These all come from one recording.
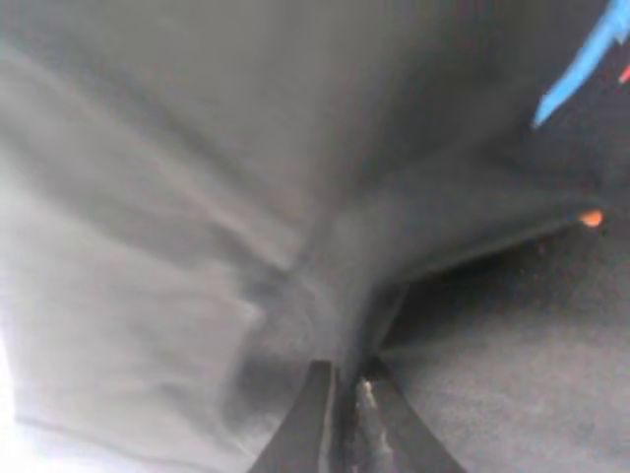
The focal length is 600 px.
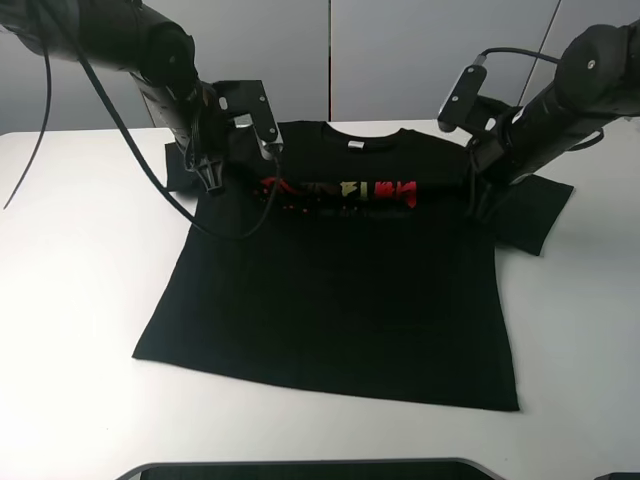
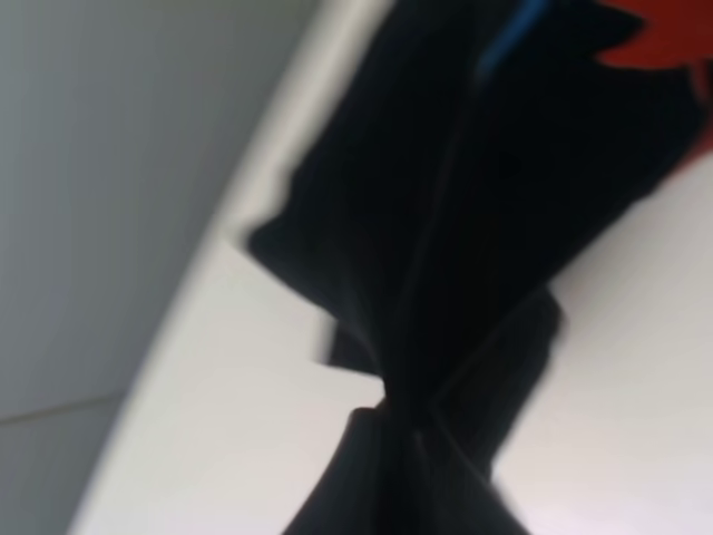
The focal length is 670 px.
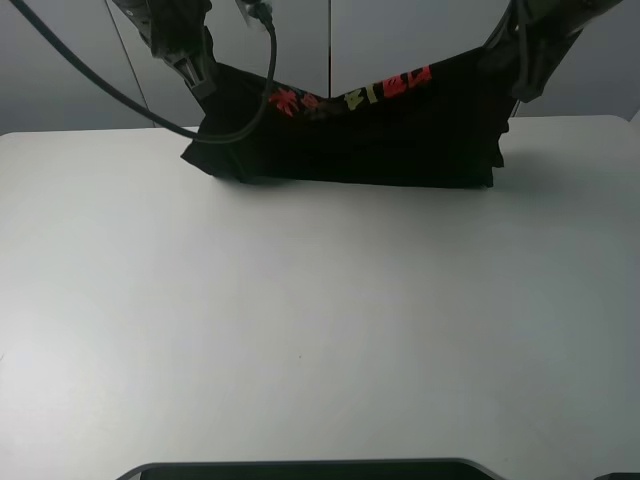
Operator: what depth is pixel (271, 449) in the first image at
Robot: About 8.8 cm.
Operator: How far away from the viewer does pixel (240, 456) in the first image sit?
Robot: About 22.0 cm.
